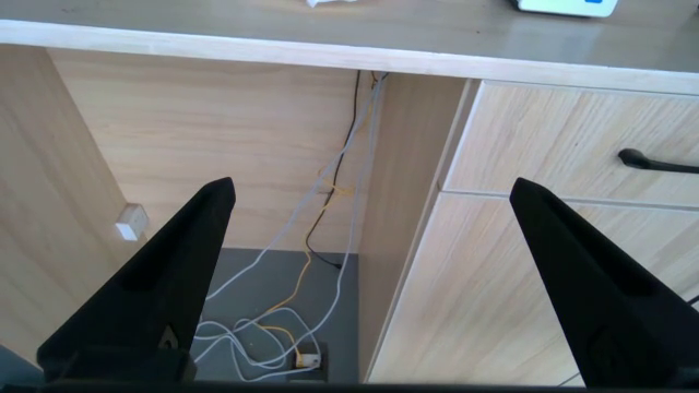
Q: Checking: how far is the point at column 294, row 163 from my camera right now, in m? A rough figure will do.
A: It's 0.99 m away.
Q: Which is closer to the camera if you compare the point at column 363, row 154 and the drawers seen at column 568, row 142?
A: The drawers seen at column 568, row 142, I think.
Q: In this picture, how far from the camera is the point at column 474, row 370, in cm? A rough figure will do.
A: About 76 cm.
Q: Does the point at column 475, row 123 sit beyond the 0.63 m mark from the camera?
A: No.
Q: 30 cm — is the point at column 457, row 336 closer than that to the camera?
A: No.
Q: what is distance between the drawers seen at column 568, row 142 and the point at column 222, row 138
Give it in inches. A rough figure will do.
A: It comes to 32 in.
